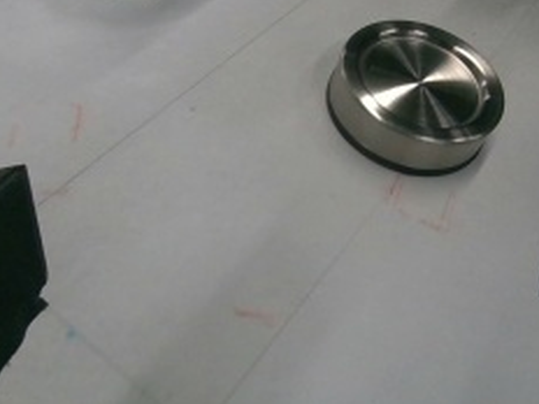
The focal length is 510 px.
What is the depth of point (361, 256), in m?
0.185
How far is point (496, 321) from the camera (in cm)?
18.0
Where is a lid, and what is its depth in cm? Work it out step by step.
Pixel: (419, 94)
Opposite edges: (338, 59), (487, 133)
Apparent span = √((487 − 338)² + (133 − 59)²) = 166 px
Real span ≈ 6.7 cm
Depth = focal length × real span ÷ apparent span = 510 × 6.7 ÷ 166 = 20.6 cm
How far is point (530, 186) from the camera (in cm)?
21.6
